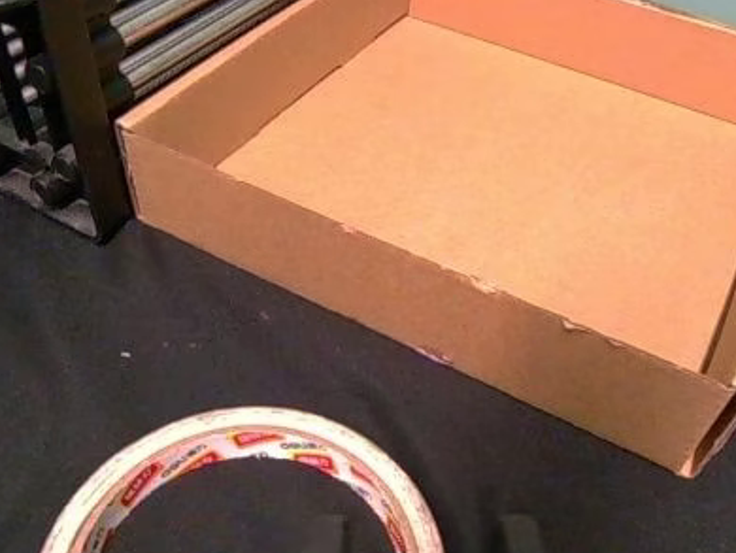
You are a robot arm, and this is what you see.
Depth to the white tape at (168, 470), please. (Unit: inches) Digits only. 7.6
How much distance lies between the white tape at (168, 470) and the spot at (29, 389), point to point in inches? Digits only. 2.0
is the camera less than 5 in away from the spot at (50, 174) No
